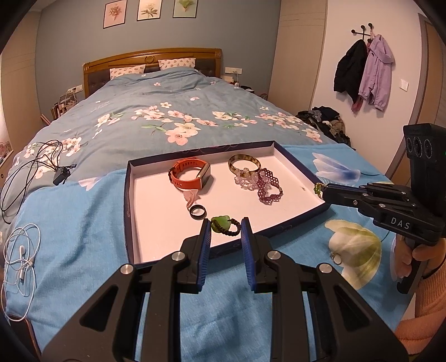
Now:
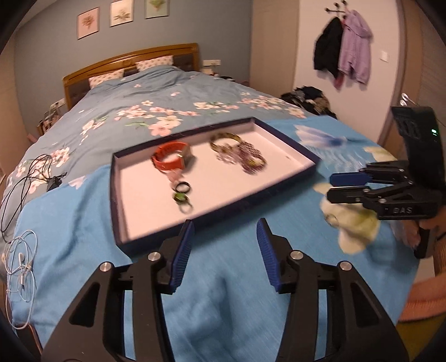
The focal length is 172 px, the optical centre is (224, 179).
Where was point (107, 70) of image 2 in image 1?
[129, 64]
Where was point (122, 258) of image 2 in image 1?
hidden
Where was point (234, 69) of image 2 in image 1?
[254, 80]
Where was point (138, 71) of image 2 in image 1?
[160, 69]
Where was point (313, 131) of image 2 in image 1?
[329, 161]
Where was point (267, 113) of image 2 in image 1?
[284, 132]
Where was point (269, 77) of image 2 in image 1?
[288, 92]
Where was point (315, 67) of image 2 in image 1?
[335, 89]
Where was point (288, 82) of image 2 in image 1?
[306, 100]
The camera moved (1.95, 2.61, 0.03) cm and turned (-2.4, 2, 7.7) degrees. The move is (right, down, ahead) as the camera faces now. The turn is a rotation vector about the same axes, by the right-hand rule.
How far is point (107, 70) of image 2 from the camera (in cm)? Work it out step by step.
Match in image 1: (129, 64)
Lens distortion: too large to triangulate
Estimated depth ≈ 135.3 cm
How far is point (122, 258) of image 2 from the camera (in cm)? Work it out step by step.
Match in image 1: hidden, so can't triangulate
Estimated depth ≈ 14.9 cm
